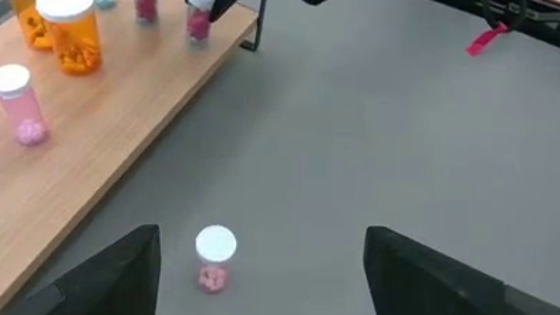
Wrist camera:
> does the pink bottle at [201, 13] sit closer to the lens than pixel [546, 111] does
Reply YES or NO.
YES
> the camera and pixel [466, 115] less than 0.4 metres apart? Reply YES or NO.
NO
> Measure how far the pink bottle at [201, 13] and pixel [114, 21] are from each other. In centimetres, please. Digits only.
10.0
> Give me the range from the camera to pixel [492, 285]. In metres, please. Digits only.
0.078
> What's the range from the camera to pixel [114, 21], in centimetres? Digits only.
43.4
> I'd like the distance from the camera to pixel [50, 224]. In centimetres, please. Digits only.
29.7
